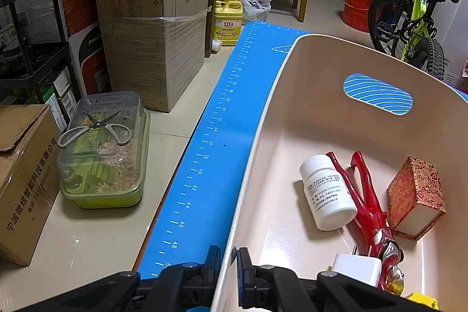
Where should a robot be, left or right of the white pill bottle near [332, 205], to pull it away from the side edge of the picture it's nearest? left
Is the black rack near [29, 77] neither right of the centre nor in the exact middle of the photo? yes
